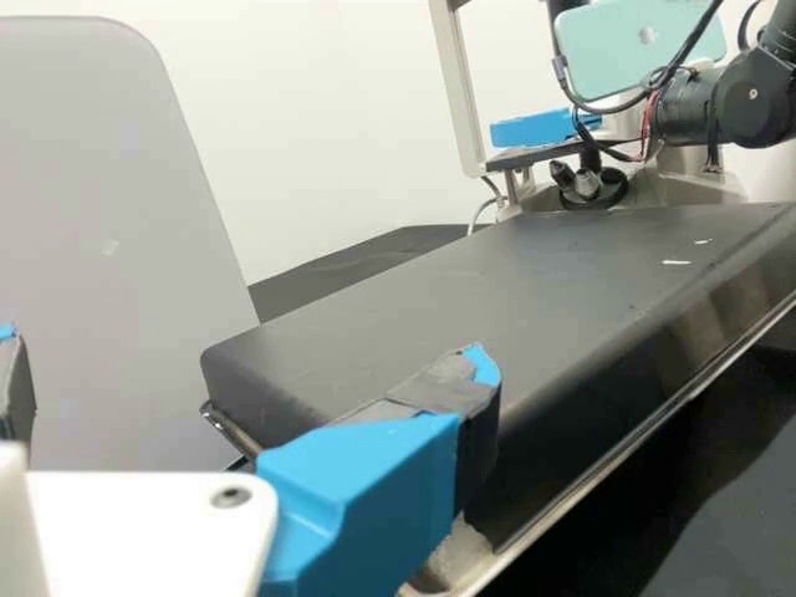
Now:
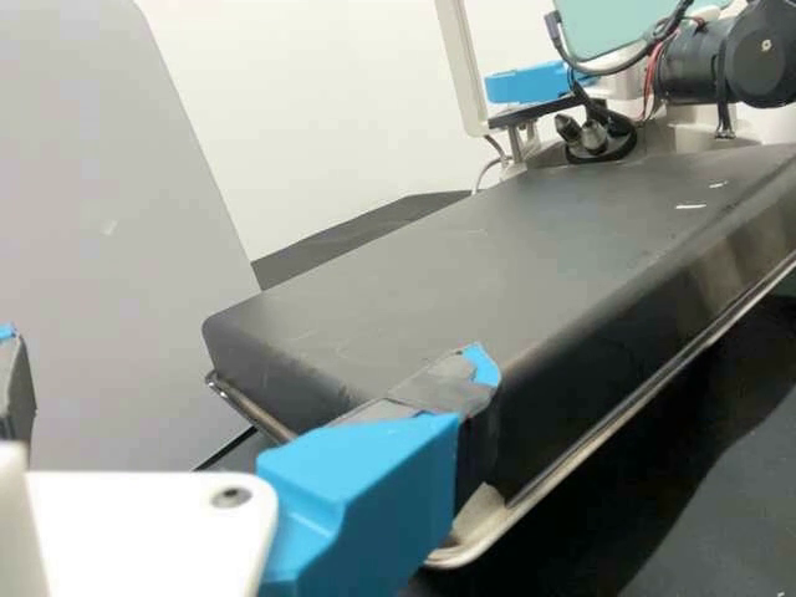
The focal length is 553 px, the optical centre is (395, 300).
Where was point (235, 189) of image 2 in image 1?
[235, 214]
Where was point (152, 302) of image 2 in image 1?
[152, 331]
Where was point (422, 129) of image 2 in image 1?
[421, 163]
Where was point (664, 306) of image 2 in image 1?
[649, 360]
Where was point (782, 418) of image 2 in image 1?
[762, 470]
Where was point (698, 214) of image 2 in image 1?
[683, 270]
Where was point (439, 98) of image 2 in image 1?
[439, 134]
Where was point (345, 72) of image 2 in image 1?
[347, 105]
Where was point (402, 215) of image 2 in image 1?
[398, 246]
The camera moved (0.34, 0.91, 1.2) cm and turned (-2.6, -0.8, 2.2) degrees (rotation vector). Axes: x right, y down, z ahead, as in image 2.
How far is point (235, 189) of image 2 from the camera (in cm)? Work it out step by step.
Same point in image 1: (235, 214)
Lens distortion: small
With the camera's turn undone = (235, 214) rotated by (2.6, 0.8, -2.2) degrees = (238, 195)
Shift in y = 195 - 189 = 6 px, too small to triangulate
Depth ≈ 137.4 cm
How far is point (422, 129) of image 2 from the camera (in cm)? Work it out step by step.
Same point in image 1: (421, 163)
Lens distortion: small
With the camera's turn undone = (421, 163) rotated by (2.6, 0.8, -2.2) degrees = (423, 135)
Shift in y = 135 - 129 = 6 px, too small to triangulate
Depth ≈ 152.0 cm
